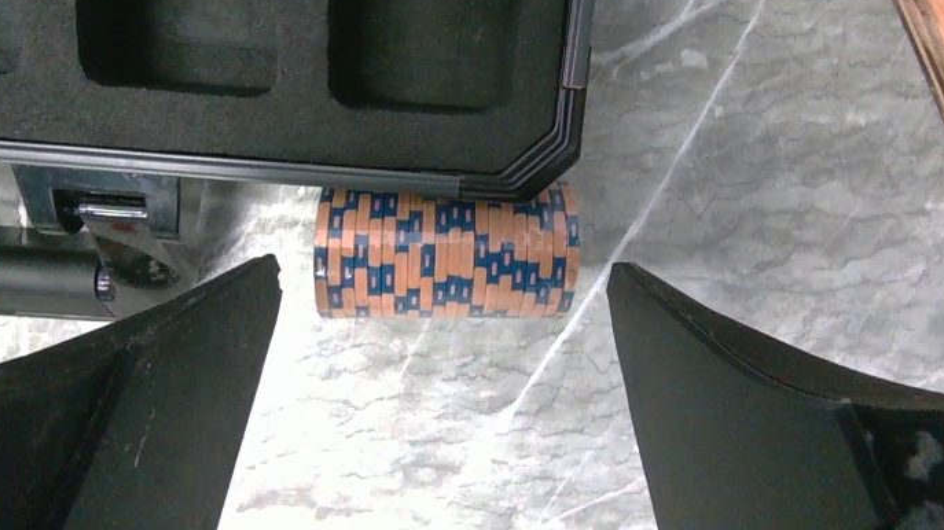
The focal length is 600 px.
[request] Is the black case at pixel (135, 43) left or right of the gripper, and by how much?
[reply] 7.1 centimetres to the left
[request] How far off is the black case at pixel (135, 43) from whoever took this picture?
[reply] approx. 13.9 centimetres
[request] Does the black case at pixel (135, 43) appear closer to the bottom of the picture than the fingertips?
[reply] no
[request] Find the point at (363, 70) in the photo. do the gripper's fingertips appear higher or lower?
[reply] lower
